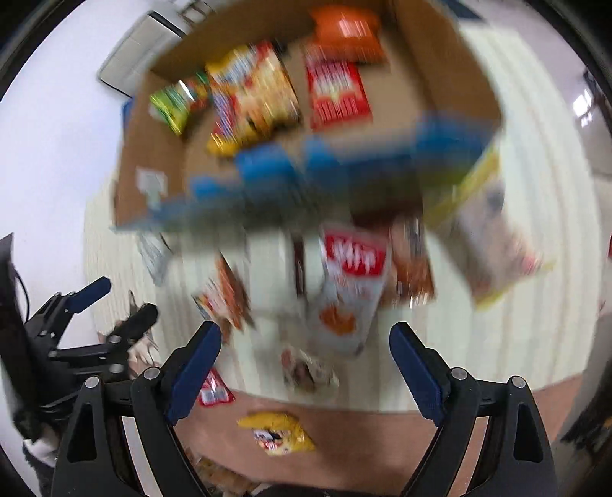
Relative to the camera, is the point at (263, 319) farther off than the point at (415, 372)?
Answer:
Yes
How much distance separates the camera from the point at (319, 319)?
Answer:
0.230 m
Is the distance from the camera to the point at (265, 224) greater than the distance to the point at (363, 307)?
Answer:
Yes
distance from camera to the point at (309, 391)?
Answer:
0.242 m
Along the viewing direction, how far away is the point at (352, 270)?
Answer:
0.211 m
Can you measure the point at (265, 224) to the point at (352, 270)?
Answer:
0.102 m
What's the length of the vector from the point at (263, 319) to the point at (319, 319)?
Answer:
0.067 m
